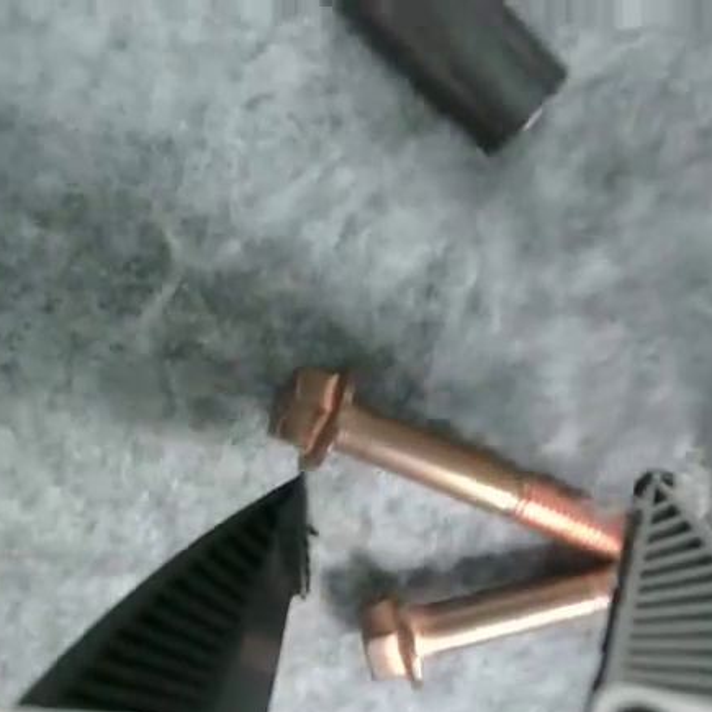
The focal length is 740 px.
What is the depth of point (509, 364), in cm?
13.9
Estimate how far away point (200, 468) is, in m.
0.142
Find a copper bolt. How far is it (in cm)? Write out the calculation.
Position in the image: (405, 634)
Endpoints: (366, 646), (589, 614)
Size in the image = sqrt((589 - 366)^2 + (646 - 614)^2) = 225 px
Actual size: about 4.5 cm
Distance from the camera = focal length * actual size / size in the image = 740 * 4.5 / 225 = 14.8 cm
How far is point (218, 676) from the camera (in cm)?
8.9
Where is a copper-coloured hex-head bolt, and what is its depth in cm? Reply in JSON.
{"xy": [318, 416], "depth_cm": 13.1}
